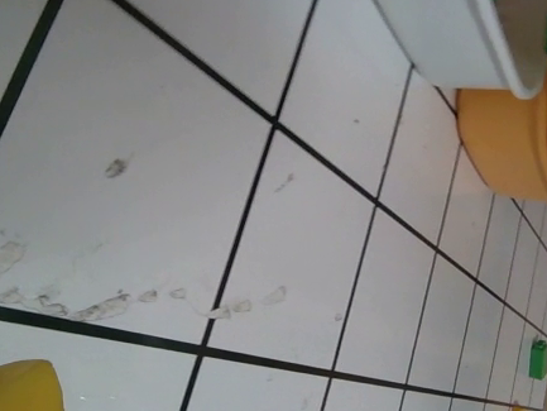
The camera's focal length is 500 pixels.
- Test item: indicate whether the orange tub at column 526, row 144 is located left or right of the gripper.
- Right
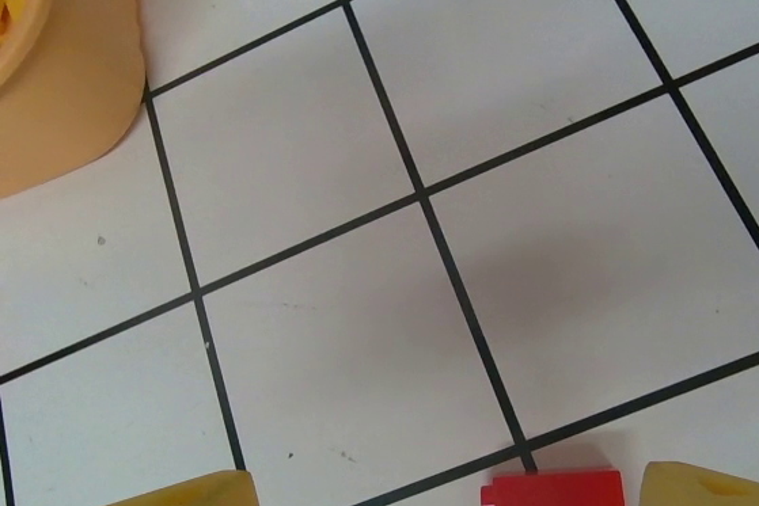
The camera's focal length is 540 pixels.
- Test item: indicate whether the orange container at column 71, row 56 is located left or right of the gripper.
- Left
